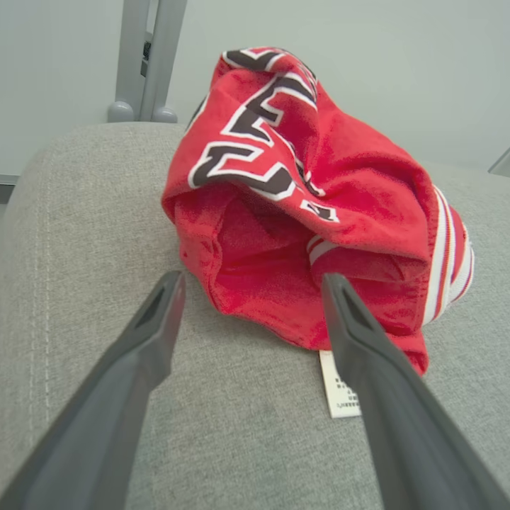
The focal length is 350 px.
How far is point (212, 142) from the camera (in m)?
0.13
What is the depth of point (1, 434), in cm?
16.1
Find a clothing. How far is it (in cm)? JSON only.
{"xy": [302, 200], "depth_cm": 12.9}
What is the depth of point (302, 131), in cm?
15.5
